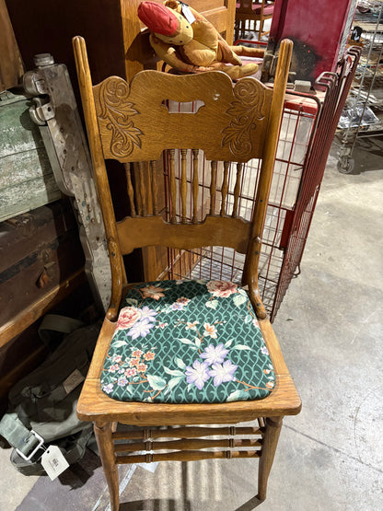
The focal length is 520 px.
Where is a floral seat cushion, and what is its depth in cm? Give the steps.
Position in the image: (188, 346)
Opposite edges: (110, 346), (265, 346)
Apparent size = 265 - 110 = 155 px
Actual size: about 31.2 cm
Distance = focal length * actual size / apparent size = 520 * 31.2 / 155 = 104.7 cm
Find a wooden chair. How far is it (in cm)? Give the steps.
Position in the image: (191, 317)
Opposite edges: (180, 77), (188, 457)
Apparent size = sqrt((188 - 180)^2 + (457 - 77)^2) = 380 px
Actual size: about 77.7 cm
Distance = focal length * actual size / apparent size = 520 * 77.7 / 380 = 106.3 cm
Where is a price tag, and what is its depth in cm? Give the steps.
Position in the image: (53, 462)
Opposite edges: (52, 446), (55, 478)
Apparent size = sqrt((55 - 52)^2 + (478 - 446)^2) = 32 px
Actual size: about 7.6 cm
Distance = focal length * actual size / apparent size = 520 * 7.6 / 32 = 123.5 cm
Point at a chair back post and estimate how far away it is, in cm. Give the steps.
Position in the image: (100, 177)
Opposite edges: (78, 36), (117, 315)
Apparent size = sqrt((117 - 78)^2 + (315 - 36)^2) = 282 px
Actual size: about 58.4 cm
Distance = focal length * actual size / apparent size = 520 * 58.4 / 282 = 107.7 cm
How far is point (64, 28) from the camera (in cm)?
113.7
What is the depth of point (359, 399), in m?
1.464
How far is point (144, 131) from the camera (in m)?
1.064
